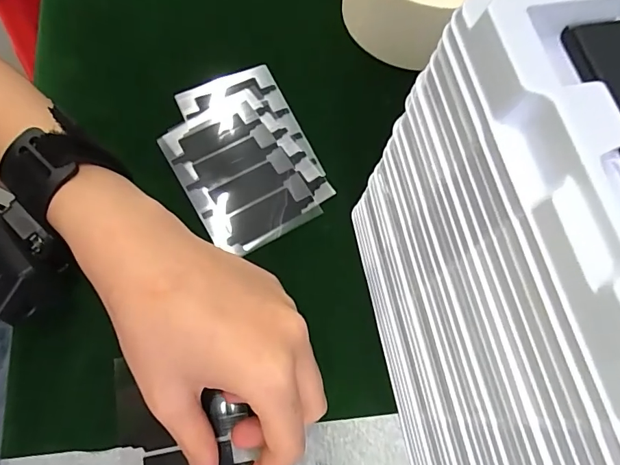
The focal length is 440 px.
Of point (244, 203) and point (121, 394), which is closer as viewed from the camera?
point (121, 394)

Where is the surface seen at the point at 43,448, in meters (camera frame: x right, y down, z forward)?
(-0.130, 0.105, 0.198)

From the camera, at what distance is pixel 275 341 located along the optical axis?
6.79 inches

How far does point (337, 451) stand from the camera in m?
0.21

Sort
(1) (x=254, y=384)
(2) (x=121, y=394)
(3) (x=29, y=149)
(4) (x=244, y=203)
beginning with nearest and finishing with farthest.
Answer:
(1) (x=254, y=384) < (3) (x=29, y=149) < (2) (x=121, y=394) < (4) (x=244, y=203)

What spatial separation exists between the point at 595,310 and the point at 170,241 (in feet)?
0.48

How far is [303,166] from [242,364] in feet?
0.46

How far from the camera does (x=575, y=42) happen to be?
0.434ft

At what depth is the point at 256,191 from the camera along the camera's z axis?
0.26 meters

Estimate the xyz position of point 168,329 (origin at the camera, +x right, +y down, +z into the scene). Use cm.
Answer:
(-5.6, 3.8, 16.7)

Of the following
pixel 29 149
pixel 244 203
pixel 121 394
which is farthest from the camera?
pixel 244 203

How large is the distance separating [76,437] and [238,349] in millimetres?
109

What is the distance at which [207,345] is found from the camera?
6.57 inches

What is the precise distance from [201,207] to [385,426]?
152mm

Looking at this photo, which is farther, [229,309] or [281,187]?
[281,187]

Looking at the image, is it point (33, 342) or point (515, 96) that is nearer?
point (515, 96)

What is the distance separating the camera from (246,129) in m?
0.28

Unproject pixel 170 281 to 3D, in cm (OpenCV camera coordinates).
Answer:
(-5.7, 2.0, 17.1)

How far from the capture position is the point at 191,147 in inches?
10.55

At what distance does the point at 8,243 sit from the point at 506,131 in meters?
0.21

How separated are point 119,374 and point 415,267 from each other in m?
0.16

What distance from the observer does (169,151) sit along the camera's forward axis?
0.872ft

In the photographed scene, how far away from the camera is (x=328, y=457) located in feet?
0.70
